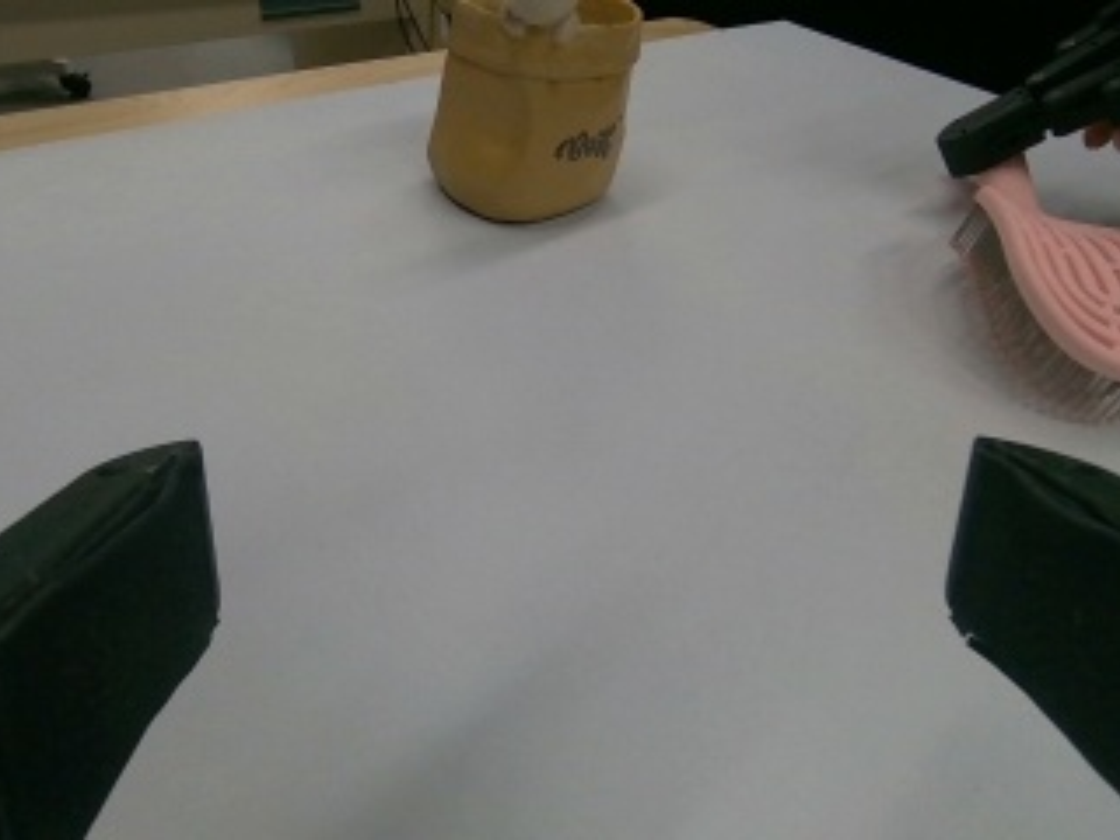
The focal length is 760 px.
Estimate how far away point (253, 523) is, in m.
0.190
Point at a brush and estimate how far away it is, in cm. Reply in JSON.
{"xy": [1104, 316], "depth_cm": 25.6}
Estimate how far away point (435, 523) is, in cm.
19.6
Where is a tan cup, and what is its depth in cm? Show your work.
Position in the image: (533, 89)
Edge pixels: (443, 88), (622, 121)
Span in pixels = sqrt((622 - 443)^2 + (121 - 88)^2) = 182 px
Real span ≈ 7.4 cm
Distance = focal length * real span / span in pixels = 760 * 7.4 / 182 = 30.9 cm
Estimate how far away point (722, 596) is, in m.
0.187
